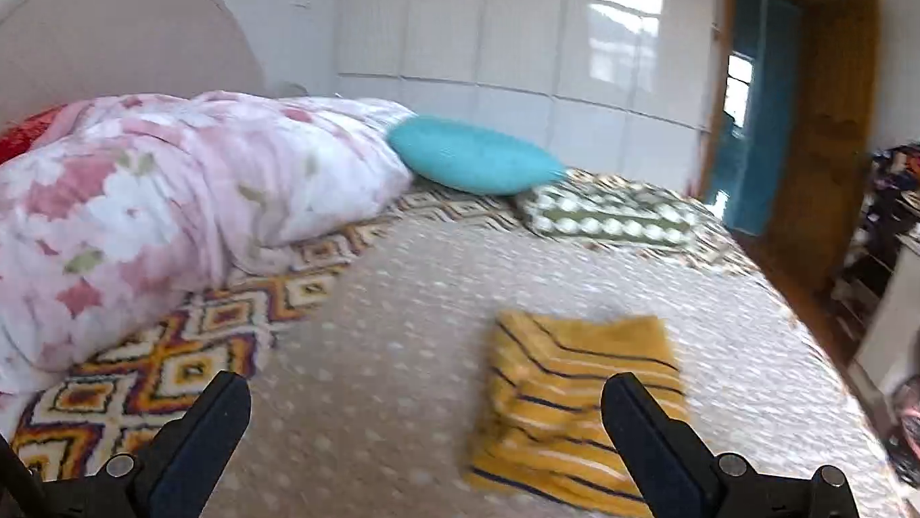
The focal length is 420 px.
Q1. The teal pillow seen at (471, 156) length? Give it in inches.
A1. My estimate is 15.7 inches.

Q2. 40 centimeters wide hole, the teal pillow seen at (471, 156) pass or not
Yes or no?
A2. yes

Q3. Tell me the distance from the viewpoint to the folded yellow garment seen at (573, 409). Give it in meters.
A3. 0.357 meters.

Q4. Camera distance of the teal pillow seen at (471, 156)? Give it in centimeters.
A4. 91.6 centimeters or so.

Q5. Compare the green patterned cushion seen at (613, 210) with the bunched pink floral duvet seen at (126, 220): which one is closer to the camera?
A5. The closer one is the bunched pink floral duvet.

